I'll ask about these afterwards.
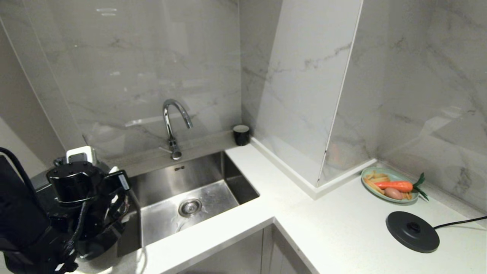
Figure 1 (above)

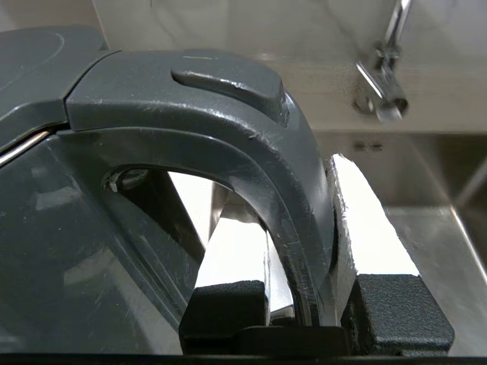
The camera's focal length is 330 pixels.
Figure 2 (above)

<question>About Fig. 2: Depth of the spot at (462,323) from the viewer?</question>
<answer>52.1 cm</answer>
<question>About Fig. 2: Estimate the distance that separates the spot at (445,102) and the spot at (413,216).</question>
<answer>23.7 cm</answer>
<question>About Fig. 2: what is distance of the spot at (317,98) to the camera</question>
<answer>55.9 cm</answer>
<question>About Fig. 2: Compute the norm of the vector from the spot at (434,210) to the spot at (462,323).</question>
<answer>22.8 cm</answer>
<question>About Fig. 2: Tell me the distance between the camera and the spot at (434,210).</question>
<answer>65.9 cm</answer>
